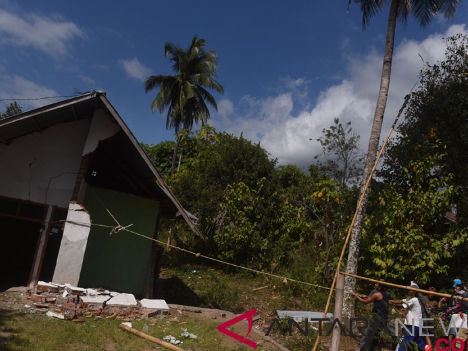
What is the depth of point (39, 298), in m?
6.965
